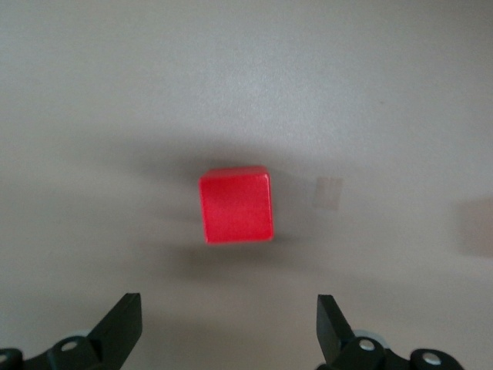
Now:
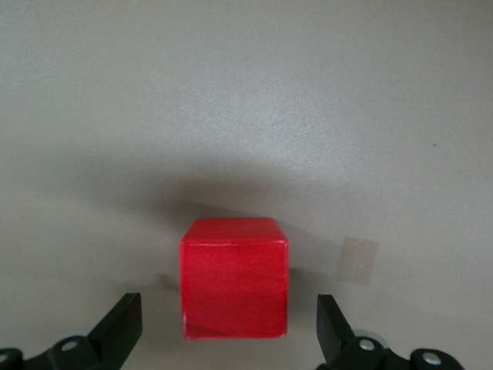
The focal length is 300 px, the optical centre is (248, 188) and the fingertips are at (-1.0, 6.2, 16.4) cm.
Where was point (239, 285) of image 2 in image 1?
[239, 206]
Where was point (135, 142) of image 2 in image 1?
[160, 117]
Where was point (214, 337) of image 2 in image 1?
[225, 241]
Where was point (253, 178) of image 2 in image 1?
[247, 137]
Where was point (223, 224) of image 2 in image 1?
[227, 170]
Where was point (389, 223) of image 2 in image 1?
[350, 164]
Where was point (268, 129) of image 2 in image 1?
[255, 100]
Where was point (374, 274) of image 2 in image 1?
[342, 202]
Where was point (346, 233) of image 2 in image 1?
[318, 173]
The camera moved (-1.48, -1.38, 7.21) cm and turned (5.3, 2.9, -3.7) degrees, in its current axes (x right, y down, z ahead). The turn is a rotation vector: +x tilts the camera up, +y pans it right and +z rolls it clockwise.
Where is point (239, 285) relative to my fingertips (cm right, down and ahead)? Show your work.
Match in image 1: (239, 206)
Lens distortion: small
Without the rotation = (239, 206) rotated by (-5.3, -2.9, 3.7) degrees = (222, 233)
Shift in y = 233 - 285 = -52 px
Pixels from centre = 233 - 188 = 45 px
Depth = (focal length * move down - pixels from centre * move ahead) / shift = (300 * (-1.38) - 45 * 7.21) / (-52) = (-414 - 324.45) / (-52) = -738.45 / (-52) = 14.2 cm
Right of the camera = (x - centre x) * depth / focal length = (239 - 248) * 14.2 / 300 = -0.4 cm
Down from the camera = (y - centre y) * depth / focal length = (285 - 188) * 14.2 / 300 = 4.6 cm
From the fingertips = (right, down, depth) - fingertips = (-0.4, 4.6, 14.2) - (-1.0, 6.2, 16.4) = (0.6, -1.6, -2.2) cm
Would closing now pinch that exact spot? maybe
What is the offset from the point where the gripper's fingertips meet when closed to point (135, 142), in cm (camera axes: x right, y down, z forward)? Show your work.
Match in image 1: (160, 117)
Lens distortion: small, but the shift is too small to rely on once the turn is undone
Depth: about 17.8 cm
Right of the camera = (x - centre x) * depth / focal length = (135 - 248) * 17.8 / 300 = -6.7 cm
Down from the camera = (y - centre y) * depth / focal length = (142 - 188) * 17.8 / 300 = -2.7 cm
From the fingertips = (right, down, depth) - fingertips = (-6.7, -2.7, 17.8) - (-1.0, 6.2, 16.4) = (-5.7, -8.9, 1.4) cm
Would closing now pinch that exact spot? no
